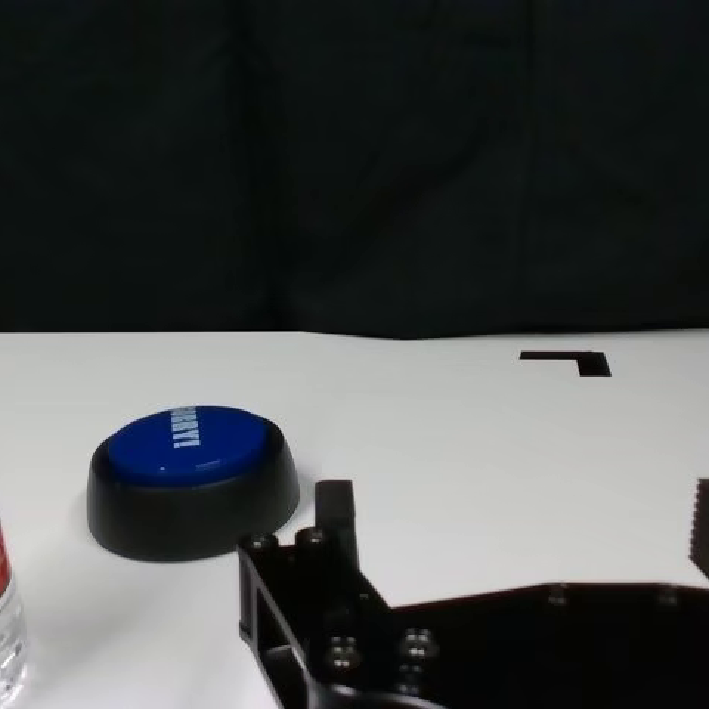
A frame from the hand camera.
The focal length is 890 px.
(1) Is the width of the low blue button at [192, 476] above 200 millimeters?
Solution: No
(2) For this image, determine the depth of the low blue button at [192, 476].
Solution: 332 millimeters
